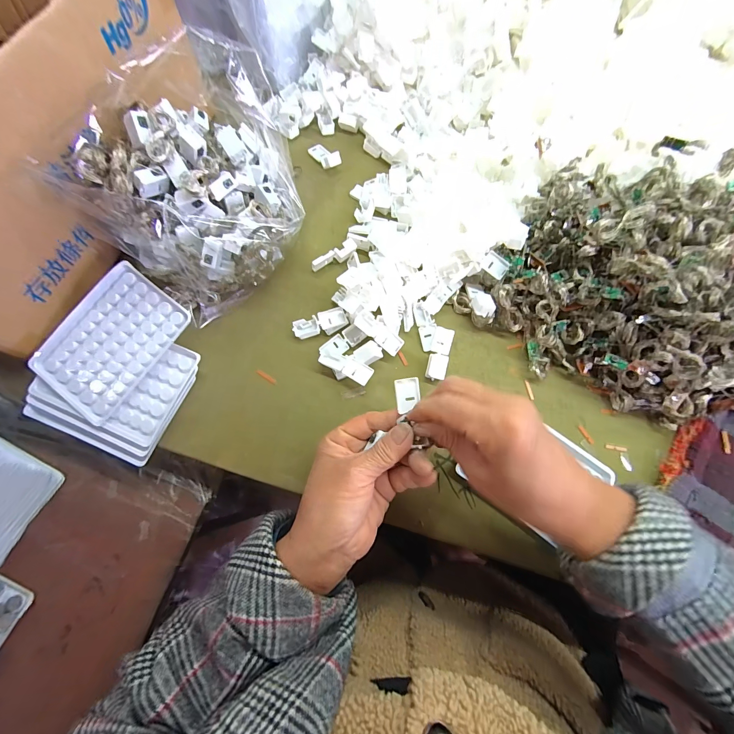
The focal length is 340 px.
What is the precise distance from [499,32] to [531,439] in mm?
472

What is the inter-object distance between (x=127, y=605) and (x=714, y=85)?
0.803 metres

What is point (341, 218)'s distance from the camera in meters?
0.418

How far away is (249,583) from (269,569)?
0.063 ft

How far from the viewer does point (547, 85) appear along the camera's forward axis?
1.278 ft

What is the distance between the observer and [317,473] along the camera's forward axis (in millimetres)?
257

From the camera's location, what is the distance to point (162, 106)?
0.302 metres

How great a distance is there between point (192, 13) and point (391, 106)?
0.259m

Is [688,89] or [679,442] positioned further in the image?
[688,89]

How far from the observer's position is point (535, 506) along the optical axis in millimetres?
201

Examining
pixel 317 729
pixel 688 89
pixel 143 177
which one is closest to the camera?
pixel 317 729

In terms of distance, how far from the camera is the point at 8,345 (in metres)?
0.290

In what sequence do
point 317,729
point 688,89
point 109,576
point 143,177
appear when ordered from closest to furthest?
1. point 317,729
2. point 143,177
3. point 109,576
4. point 688,89

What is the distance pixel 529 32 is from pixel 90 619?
2.462 feet

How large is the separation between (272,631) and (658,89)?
2.120 feet

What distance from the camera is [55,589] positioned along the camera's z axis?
0.314m

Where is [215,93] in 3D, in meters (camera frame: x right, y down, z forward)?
(-0.150, -0.270, 0.333)

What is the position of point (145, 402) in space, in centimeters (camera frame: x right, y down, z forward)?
(-20.6, 3.3, 31.4)

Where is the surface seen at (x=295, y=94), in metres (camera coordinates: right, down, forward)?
(-0.095, -0.361, 0.448)

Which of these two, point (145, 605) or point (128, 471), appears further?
point (128, 471)

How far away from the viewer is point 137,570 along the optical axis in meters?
0.321

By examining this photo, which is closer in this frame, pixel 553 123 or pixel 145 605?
pixel 145 605

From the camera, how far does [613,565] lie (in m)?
0.193
